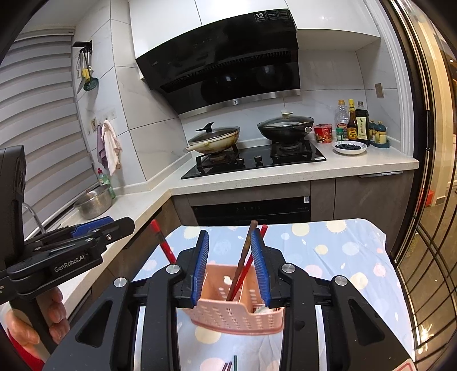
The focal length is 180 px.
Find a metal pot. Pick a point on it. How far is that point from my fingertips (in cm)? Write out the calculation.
Where the fingertips would meet: pixel (231, 240), depth ~ 12.9 cm
Metal pot: pixel (219, 139), depth ~ 93.1 cm
Forward = object depth - fingertip depth = 93.1 - 12.9 = 80.2 cm
Right of the fingertips ~ -5.4 cm
Down from the fingertips ~ -31.9 cm
Straight-line distance = sqrt(forward**2 + right**2 + down**2) = sqrt(80.2**2 + (-5.4)**2 + (-31.9)**2) = 86.5 cm
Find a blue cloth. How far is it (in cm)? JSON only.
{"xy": [330, 249], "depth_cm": 38.3}
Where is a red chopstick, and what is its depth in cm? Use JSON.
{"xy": [165, 247], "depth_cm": 27.0}
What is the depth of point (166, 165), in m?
1.098
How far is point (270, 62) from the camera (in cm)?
81.6
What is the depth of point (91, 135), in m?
0.859
